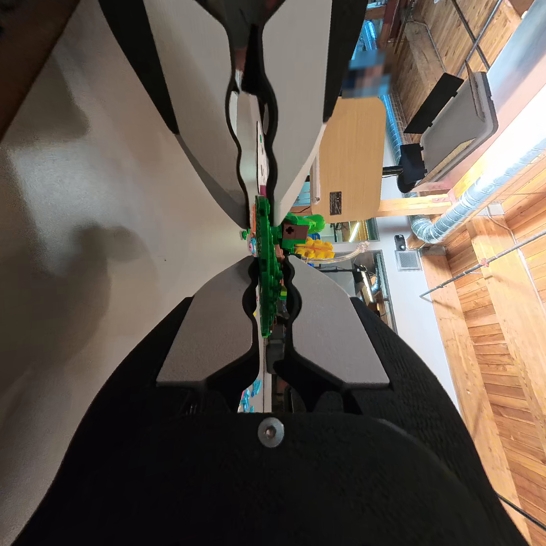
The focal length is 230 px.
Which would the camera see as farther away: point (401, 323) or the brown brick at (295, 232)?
Point (401, 323).
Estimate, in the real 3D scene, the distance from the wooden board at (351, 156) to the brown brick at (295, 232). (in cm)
67.4 centimetres.
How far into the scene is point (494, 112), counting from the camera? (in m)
0.643 metres.
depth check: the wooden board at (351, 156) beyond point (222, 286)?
Yes.
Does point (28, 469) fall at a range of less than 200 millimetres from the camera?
Yes.
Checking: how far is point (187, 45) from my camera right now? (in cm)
8.2 centimetres.
